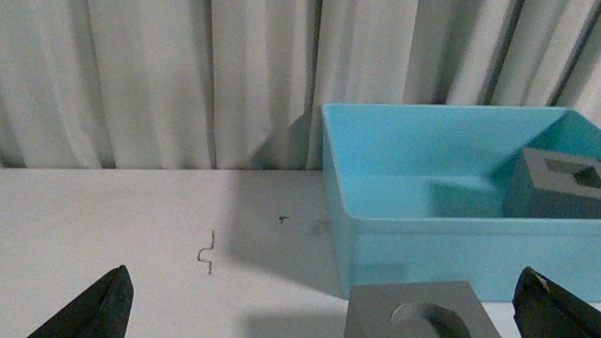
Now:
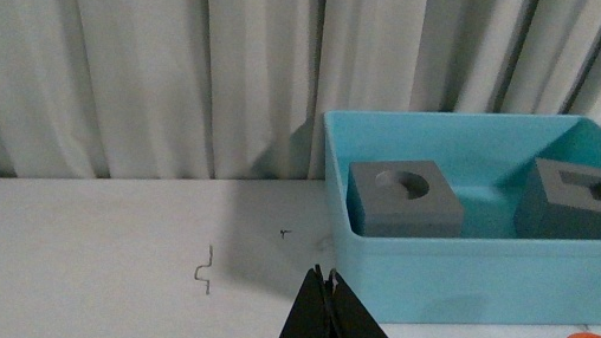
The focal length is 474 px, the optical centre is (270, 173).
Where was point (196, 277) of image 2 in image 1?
[199, 258]
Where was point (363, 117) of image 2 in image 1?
[359, 109]
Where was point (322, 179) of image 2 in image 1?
[319, 169]
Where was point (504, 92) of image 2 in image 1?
[494, 85]
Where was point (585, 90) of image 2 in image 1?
[571, 83]
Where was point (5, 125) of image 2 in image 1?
[15, 116]
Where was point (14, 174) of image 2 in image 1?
[23, 164]
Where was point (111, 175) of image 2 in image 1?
[117, 165]
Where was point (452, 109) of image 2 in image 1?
[444, 101]
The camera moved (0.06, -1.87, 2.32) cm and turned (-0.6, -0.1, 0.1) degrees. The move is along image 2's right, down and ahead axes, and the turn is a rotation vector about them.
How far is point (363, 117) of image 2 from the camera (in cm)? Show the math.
Same point in image 1: (359, 109)
Lens distortion: small
Corrected for the turn = (359, 109) rotated by (0.6, 0.1, -0.1) degrees = (360, 104)
Disparity in y = 104 - 117 = -13 px
Pixels from centre = 104 - 173 = -69 px
Depth = (focal length * move down - pixels from centre * move ahead) / disparity = (474 * (-1.87) - (-69) * 2.32) / (-13) = (-886.38 - (-160.08)) / (-13) = -726.3 / (-13) = 55.9 cm
